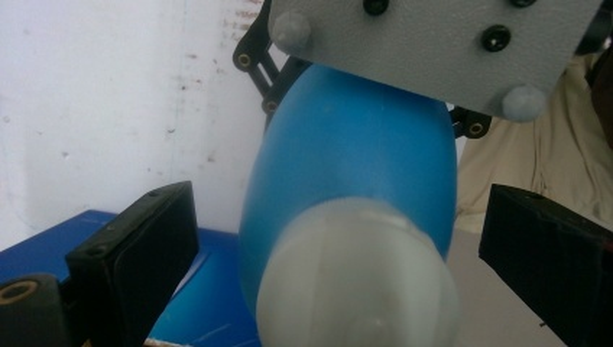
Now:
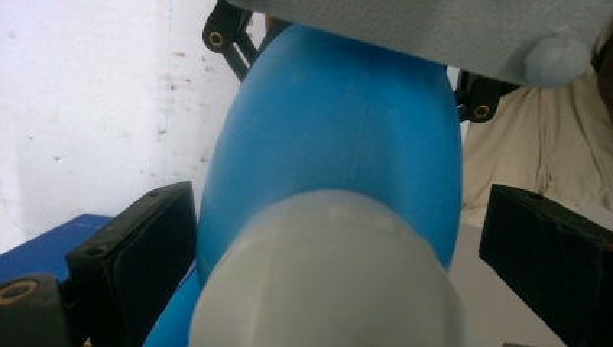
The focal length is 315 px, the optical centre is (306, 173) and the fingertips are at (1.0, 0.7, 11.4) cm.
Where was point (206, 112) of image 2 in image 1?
[215, 112]
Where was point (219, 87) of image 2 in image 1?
[229, 89]
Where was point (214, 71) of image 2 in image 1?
[225, 73]
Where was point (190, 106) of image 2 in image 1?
[199, 106]
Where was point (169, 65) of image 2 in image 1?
[181, 66]
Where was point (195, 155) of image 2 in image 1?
[203, 154]
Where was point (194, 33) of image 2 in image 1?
[206, 36]
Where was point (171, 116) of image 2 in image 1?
[180, 116]
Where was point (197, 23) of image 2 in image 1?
[210, 27]
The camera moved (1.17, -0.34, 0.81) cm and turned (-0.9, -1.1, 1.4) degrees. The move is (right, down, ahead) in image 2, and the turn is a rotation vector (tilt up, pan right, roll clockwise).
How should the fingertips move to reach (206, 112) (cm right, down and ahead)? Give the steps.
In image 1: (215, 112)
Lens distortion: small
Without the rotation = (215, 112) rotated by (0.9, 1.1, -1.4) degrees = (220, 109)
Shift in x = 220 - 206 = 14 px
Pixels from centre = 220 - 306 = -86 px
Depth = (focal length * move right - pixels from centre * move ahead) / shift = (315 * 1.17 - (-86) * 0.81) / 14 = (368.55 - (-69.66)) / 14 = 438.21 / 14 = 31.3 cm
Right of the camera ~ -10.1 cm
Down from the camera ~ -6.2 cm
From the fingertips = (right, down, depth) - fingertips = (-10.1, -6.2, 31.3) - (1.0, 0.7, 11.4) = (-11.1, -6.9, 19.9) cm
Is that point where the fingertips would close? no
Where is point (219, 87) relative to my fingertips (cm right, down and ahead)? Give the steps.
In image 1: (229, 89)
Lens distortion: small
Without the rotation = (229, 89) rotated by (0.9, 1.1, -1.4) degrees = (233, 86)
Shift in x = 233 - 219 = 14 px
Pixels from centre = 233 - 306 = -73 px
Depth = (focal length * move right - pixels from centre * move ahead) / shift = (315 * 1.17 - (-73) * 0.81) / 14 = (368.55 - (-59.13)) / 14 = 427.68 / 14 = 30.5 cm
Right of the camera ~ -8.6 cm
Down from the camera ~ -8.4 cm
From the fingertips = (right, down, depth) - fingertips = (-8.6, -8.4, 30.5) - (1.0, 0.7, 11.4) = (-9.6, -9.1, 19.1) cm
Is that point where the fingertips would close? no
